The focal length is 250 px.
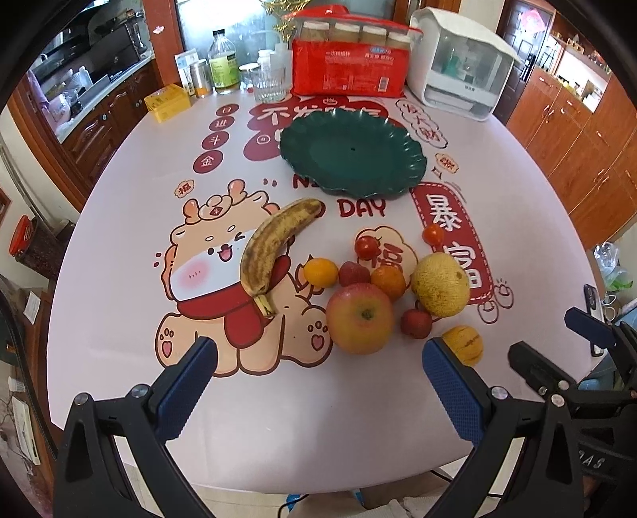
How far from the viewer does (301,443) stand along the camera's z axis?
19.9cm

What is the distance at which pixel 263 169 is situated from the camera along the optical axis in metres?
0.35

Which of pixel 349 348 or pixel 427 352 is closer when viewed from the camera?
pixel 427 352

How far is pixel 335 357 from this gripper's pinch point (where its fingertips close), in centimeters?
12.2

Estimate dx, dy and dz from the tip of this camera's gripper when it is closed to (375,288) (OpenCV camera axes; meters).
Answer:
(0.053, -0.018, 0.086)

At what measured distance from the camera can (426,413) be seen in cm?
21.2

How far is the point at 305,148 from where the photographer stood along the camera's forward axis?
0.36 m

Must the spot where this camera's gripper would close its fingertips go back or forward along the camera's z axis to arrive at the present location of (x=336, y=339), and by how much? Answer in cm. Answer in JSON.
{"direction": "forward", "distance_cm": 7.5}

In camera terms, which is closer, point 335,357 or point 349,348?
point 349,348

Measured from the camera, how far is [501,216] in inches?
13.30

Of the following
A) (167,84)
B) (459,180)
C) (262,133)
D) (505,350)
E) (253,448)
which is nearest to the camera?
(253,448)

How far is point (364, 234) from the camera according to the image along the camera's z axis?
30.3 centimetres

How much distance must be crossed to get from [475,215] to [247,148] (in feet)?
1.31

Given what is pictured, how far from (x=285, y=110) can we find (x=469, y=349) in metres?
0.53

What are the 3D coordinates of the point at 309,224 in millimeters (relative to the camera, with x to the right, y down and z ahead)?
(-9, -58, 307)

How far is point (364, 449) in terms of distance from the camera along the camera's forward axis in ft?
0.65

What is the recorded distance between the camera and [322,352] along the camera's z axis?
0.24 metres

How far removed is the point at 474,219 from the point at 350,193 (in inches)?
8.35

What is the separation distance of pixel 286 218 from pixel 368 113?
30.7 centimetres

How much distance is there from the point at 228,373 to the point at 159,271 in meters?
0.16

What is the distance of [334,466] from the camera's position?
0.619 feet

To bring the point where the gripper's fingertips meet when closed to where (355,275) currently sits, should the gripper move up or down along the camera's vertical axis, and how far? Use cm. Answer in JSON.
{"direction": "up", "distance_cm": 3.0}

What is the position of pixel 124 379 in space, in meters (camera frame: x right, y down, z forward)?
(-0.237, 0.134, 0.209)

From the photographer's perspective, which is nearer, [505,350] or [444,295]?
[444,295]

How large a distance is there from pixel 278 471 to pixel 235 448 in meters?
0.05

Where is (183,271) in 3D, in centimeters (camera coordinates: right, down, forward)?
(-16.6, 0.2, 27.3)

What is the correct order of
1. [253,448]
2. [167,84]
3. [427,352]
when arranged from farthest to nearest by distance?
[167,84] > [253,448] > [427,352]
